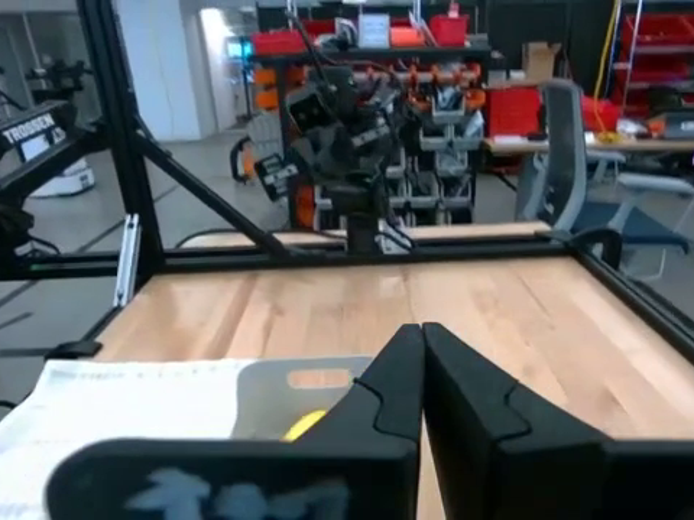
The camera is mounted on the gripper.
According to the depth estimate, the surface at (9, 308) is 2.53 m from the camera.
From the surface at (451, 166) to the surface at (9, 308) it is 2.38 m.
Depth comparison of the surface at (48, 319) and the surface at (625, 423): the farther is the surface at (48, 319).
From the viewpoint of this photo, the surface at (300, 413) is 0.43 m away.
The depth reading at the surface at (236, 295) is 0.71 m.
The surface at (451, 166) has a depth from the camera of 2.25 m.
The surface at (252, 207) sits 3.11 m from the camera.
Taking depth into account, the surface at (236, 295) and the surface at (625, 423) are 0.52 m apart.
